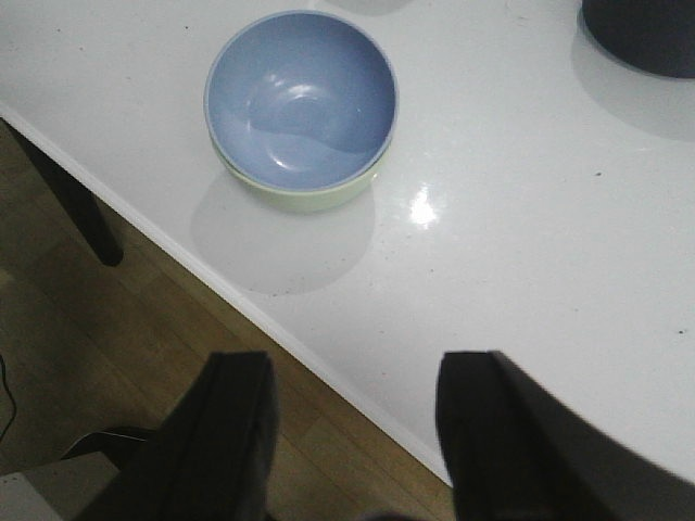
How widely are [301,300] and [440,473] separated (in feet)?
0.476

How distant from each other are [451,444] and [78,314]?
1.260 metres

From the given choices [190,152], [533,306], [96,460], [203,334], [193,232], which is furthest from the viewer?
[203,334]

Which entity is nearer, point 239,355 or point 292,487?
point 239,355

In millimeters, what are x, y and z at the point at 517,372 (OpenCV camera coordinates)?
(32, 23, 100)

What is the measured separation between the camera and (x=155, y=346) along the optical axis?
1164 millimetres

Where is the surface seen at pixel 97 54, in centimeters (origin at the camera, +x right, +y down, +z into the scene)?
(-22.6, -17.7, 49.5)

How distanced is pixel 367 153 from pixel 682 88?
311 mm

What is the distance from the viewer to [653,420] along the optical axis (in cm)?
34.7

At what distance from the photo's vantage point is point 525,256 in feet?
1.319

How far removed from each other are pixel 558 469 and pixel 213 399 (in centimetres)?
5.6

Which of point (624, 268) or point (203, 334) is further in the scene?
point (203, 334)

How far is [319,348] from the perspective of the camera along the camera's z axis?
1.201 ft

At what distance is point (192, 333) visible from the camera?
1178mm

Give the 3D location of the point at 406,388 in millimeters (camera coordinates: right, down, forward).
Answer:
(41, 93, 355)

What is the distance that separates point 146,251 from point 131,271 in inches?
2.32

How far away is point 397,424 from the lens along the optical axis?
1.130 ft

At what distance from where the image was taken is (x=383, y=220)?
0.415m

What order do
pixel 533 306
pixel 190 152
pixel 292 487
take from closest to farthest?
pixel 533 306 → pixel 190 152 → pixel 292 487

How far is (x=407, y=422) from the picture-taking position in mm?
345

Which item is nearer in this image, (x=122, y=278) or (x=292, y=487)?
(x=292, y=487)

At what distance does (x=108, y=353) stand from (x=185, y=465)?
1.196 metres

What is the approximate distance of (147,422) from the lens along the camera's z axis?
1.088 metres
